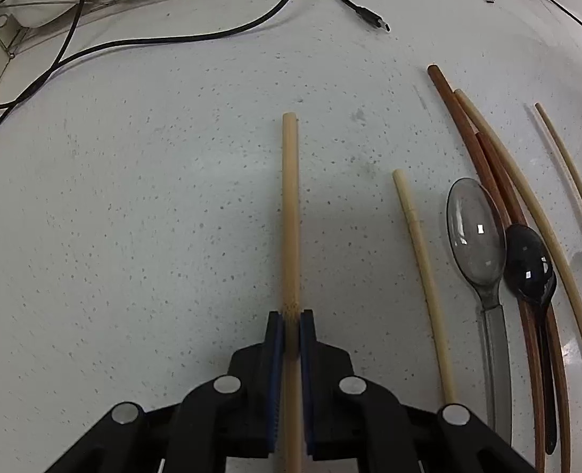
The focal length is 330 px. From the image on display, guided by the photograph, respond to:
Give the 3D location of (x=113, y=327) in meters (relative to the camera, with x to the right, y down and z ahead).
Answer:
(-0.081, 0.041, 0.129)

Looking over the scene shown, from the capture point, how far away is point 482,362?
122 mm

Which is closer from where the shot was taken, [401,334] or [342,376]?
[342,376]

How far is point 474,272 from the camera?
4.92 inches

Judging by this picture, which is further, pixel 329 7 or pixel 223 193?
pixel 329 7

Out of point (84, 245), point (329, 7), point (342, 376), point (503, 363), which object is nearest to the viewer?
point (342, 376)

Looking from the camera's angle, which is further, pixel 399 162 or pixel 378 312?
pixel 399 162

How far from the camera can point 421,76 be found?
171mm

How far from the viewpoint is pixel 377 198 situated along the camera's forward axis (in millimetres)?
146

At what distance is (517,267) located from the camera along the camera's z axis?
12.1 cm

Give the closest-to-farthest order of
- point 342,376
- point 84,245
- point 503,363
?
point 342,376 → point 503,363 → point 84,245

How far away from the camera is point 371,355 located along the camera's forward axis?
0.125 metres

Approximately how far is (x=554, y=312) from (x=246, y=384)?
158 mm

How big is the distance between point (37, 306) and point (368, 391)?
16.4 cm

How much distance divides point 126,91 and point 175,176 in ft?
0.256

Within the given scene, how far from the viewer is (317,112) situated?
16.1cm

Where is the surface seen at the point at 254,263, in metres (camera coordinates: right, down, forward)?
(-0.016, 0.012, 0.138)

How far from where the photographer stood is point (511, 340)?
0.124m

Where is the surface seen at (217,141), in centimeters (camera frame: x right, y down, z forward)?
(-3.7, -4.8, 15.6)

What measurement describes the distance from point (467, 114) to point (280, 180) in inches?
4.68

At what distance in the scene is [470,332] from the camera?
12.6 centimetres

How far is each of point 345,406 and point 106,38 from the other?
277 millimetres

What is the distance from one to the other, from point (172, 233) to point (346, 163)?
88mm
